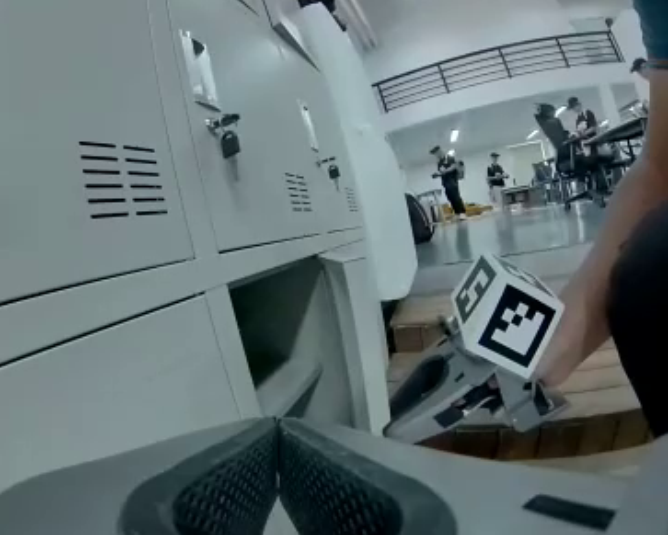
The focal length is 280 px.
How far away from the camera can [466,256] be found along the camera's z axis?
1.237 meters

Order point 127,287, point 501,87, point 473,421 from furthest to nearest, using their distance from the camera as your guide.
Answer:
point 501,87 > point 473,421 > point 127,287

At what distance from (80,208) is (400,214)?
1.016 m

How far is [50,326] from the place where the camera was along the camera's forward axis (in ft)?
0.342

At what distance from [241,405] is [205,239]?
166 millimetres

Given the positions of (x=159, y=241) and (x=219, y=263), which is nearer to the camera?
(x=159, y=241)

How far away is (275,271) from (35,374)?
0.286 meters

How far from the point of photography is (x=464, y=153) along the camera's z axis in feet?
25.873

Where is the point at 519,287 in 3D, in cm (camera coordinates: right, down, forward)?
(14.2, 1.4, 20.0)

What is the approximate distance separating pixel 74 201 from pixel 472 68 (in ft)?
28.437

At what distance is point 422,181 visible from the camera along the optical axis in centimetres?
819.7

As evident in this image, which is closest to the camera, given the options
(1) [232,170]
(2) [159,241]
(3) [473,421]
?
(2) [159,241]

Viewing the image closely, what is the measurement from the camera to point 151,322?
171 mm

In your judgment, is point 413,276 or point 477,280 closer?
point 477,280

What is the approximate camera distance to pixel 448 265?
3.764 feet

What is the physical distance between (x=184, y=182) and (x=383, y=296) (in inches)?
27.44

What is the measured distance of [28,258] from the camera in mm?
98

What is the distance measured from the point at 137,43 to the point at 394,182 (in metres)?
1.007

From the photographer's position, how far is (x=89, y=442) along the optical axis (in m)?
0.106

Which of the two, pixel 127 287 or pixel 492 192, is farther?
pixel 492 192

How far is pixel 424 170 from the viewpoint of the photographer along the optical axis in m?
8.135

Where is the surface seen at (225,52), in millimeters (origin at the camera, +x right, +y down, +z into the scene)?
(-136, -305, 315)

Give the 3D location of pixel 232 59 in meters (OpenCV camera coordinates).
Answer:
(-0.130, -0.300, 0.328)
